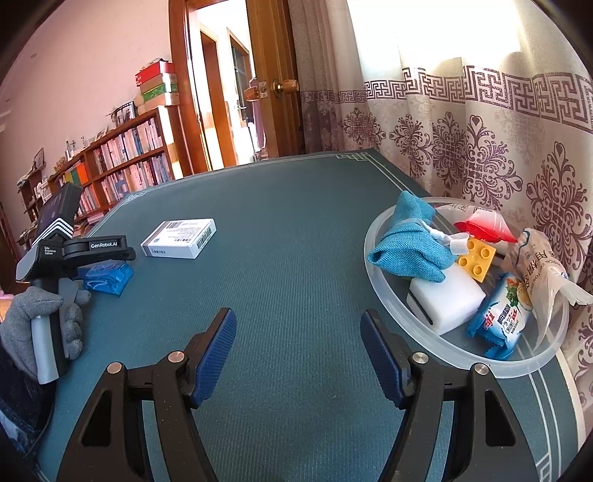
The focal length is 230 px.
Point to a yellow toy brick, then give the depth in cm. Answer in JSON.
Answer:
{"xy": [476, 258], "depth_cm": 14.6}

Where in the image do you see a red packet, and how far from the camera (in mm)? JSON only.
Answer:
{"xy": [482, 226], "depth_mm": 135}

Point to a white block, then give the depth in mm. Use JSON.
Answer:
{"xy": [447, 300], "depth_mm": 133}

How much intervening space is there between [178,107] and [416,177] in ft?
4.98

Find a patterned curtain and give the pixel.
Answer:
(482,148)

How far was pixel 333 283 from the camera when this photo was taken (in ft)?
0.67

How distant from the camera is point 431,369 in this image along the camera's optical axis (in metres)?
0.06

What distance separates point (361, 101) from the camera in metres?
0.68

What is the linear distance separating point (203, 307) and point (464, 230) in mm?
244

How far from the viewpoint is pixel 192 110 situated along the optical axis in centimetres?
118.3

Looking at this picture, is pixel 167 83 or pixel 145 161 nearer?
pixel 167 83

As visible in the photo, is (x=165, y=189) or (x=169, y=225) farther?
(x=165, y=189)

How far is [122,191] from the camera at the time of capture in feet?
4.25

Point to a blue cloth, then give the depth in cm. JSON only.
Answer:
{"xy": [410, 241], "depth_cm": 14.0}

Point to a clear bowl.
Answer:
(400,308)

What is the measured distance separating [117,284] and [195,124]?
1422mm

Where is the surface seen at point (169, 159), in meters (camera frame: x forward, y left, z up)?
(1.141, 0.764, 0.550)

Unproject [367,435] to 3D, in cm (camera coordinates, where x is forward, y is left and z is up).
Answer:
(9.8, -4.2, -10.9)

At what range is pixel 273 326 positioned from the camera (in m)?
0.17

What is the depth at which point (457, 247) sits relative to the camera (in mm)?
126

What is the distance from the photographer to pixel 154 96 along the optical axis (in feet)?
3.15

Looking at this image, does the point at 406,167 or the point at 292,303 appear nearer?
the point at 292,303

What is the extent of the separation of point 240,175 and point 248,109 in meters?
2.85
